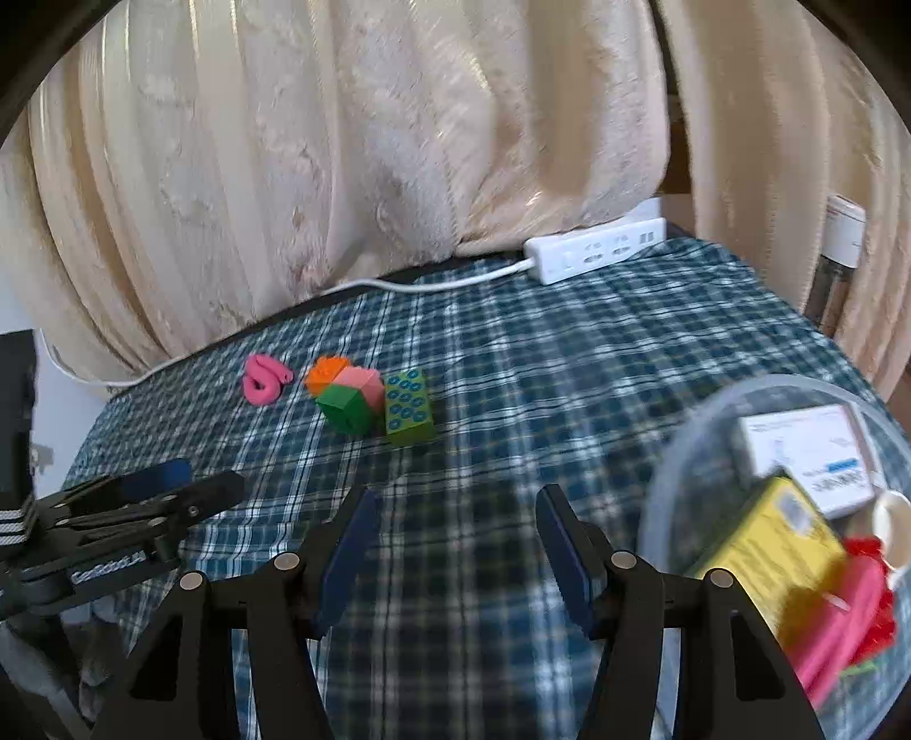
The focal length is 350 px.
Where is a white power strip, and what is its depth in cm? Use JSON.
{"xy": [561, 255], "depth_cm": 31.9}
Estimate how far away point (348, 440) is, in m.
0.24
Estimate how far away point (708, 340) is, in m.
0.22
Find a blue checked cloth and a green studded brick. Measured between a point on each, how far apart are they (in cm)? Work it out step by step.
Blue checked cloth: at (567, 383), depth ~ 23.0 cm
Green studded brick: at (409, 422), depth ~ 22.0 cm
Offset across the image ~ 10.8 cm
Depth offset = 23.0 - 22.0 = 1.0 cm
Straight-line distance = sqrt(offset across the image**2 + depth offset**2) = sqrt(10.8**2 + 1.0**2) = 10.8 cm
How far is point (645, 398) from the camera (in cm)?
20.2
